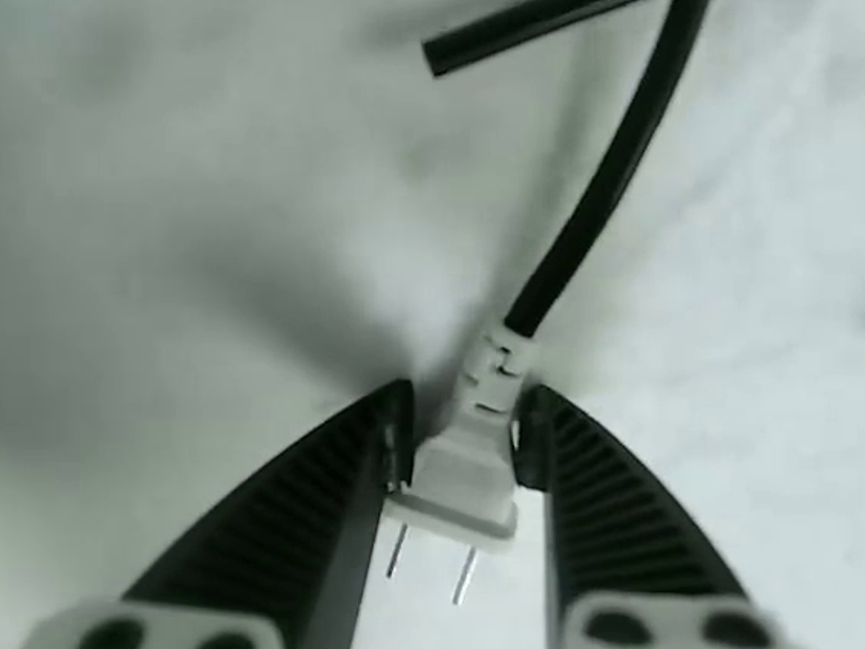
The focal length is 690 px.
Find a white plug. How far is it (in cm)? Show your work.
Location: (458, 498)
Edge pixels: (442, 534), (530, 359)
Size in pixels = √((530 − 442)² + (534 − 359)²) = 196 px
Physical size ≈ 3.5 cm
Depth = focal length × physical size / size in pixels = 690 × 3.5 / 196 = 12.3 cm
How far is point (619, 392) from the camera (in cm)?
13.0
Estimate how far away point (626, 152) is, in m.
0.101
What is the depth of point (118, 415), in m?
0.143
